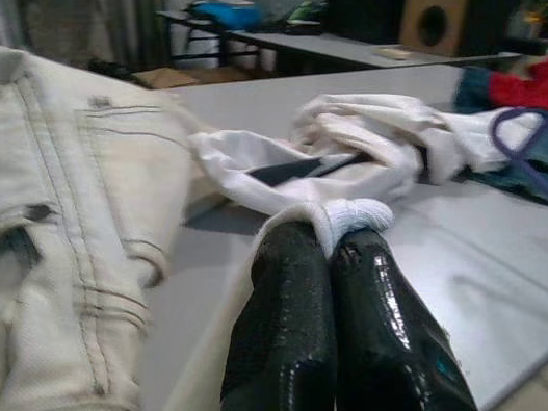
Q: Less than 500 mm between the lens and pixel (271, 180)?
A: yep
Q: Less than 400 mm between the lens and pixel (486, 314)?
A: yep
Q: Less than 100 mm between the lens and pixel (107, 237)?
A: nope
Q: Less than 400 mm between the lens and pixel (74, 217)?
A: yep
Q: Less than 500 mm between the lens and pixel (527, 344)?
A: yep
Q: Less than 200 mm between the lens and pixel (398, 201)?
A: nope
